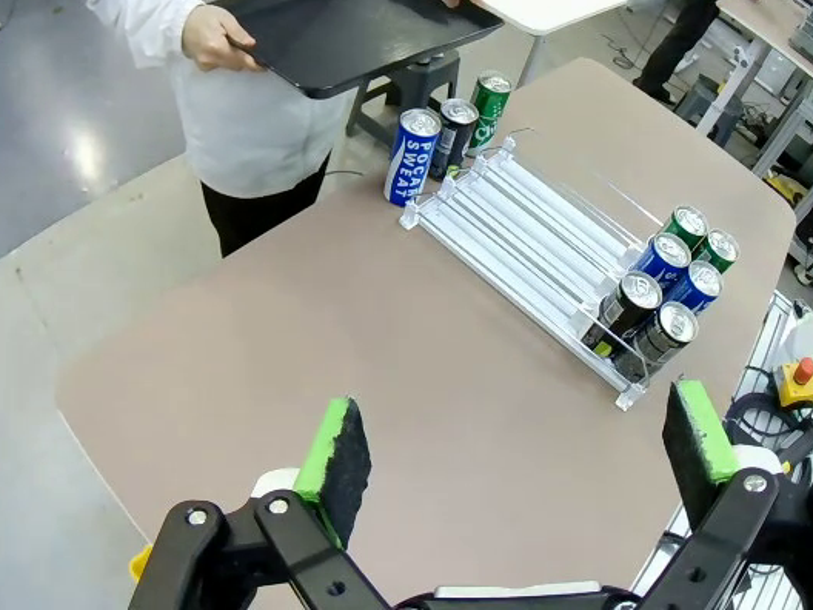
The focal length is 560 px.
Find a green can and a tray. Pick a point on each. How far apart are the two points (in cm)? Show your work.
Green can: at (491, 93), depth ≈ 76.9 cm
Tray: at (337, 28), depth ≈ 70.3 cm
Offset across the image ≈ 22.4 cm
Depth offset = 76.9 - 70.3 = 6.6 cm
Distance = √(offset across the image² + depth offset²) = √(22.4² + 6.6²) = 23.4 cm
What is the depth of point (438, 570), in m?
0.477
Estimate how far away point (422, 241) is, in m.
0.723
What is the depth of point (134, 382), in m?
0.499
